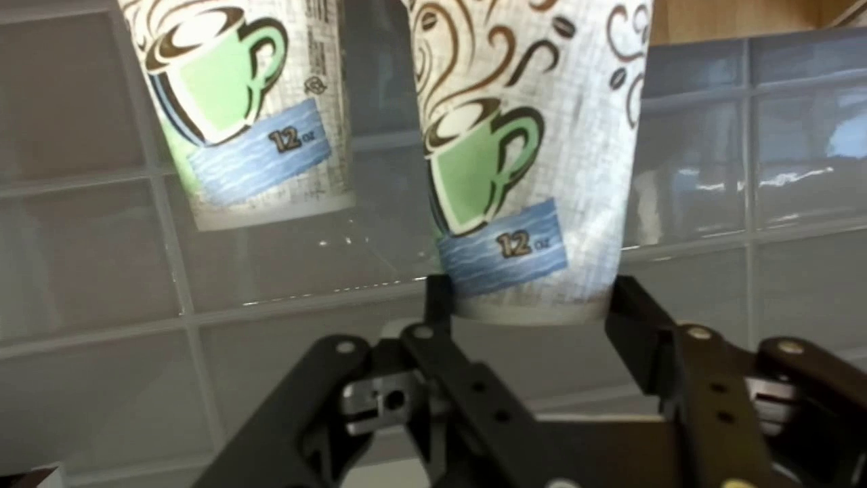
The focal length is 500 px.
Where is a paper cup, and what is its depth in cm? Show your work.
Pixel: (239, 58)
Edges: (158, 115), (346, 103)
Apparent span = sqrt((346 - 158)**2 + (115 - 103)**2) = 188 px
Actual span ~ 6.3 cm
Depth = focal length * actual span / apparent span = 500 * 6.3 / 188 = 16.8 cm
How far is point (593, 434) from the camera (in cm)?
9.2
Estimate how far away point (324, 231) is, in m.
0.33
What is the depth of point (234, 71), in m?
0.15
